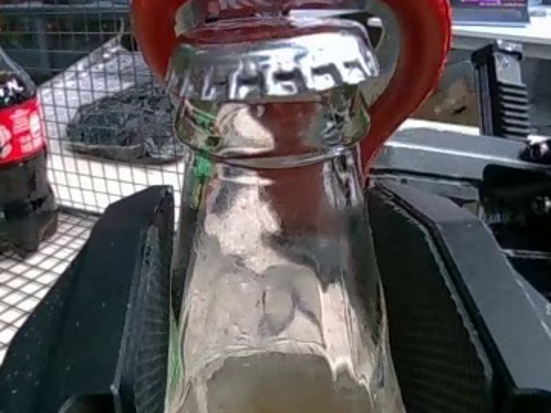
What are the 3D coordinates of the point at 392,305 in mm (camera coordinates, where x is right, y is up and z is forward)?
(18, -15, 98)

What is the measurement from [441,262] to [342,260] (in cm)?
1.7

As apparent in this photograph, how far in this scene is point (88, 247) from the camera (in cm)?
8.3

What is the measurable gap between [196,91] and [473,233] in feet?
0.14

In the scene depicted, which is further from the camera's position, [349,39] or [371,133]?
[371,133]

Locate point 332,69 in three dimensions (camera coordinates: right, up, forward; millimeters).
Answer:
(8, 18, 80)

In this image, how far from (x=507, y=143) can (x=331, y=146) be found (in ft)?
0.30

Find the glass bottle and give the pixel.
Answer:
[282, 299]

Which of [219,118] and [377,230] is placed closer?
[219,118]

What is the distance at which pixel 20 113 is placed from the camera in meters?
0.35

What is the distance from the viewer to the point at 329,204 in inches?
3.52

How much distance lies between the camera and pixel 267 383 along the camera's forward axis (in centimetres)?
9.6

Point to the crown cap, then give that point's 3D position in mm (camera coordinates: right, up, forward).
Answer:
(271, 68), at (-1, 18, 77)

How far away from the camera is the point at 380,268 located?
0.334 ft

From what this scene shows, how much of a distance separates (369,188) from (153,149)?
0.46 m

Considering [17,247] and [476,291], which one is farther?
[17,247]

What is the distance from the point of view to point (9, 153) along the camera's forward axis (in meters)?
0.35

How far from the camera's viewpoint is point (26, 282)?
36.3 centimetres

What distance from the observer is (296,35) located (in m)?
0.08
